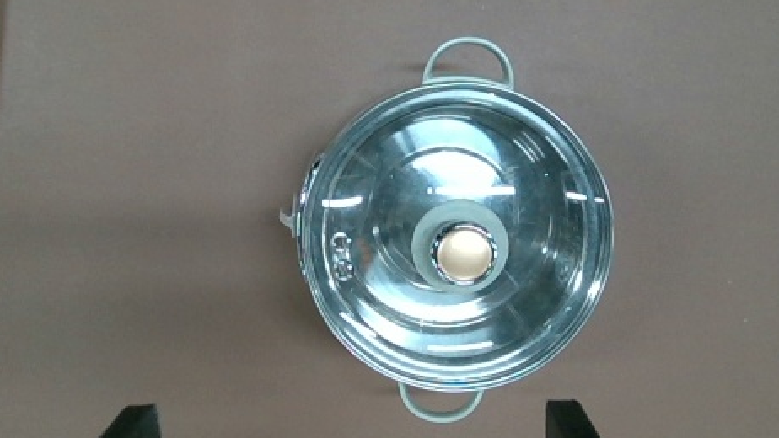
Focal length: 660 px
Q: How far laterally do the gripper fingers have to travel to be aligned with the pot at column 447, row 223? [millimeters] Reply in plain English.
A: Compared with the fingertips, the pot at column 447, row 223 sits off to the side by 49 mm to the right.
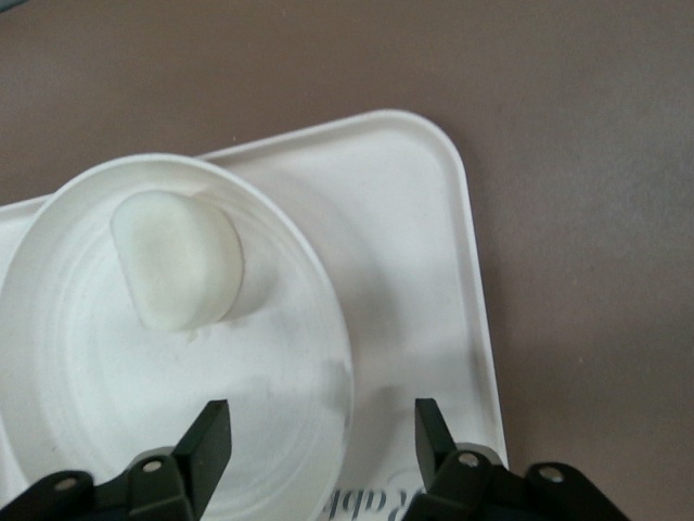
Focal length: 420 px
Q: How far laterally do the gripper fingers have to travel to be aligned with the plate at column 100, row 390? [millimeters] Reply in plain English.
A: Compared with the fingertips, the plate at column 100, row 390 sits off to the side by 127 mm to the left.
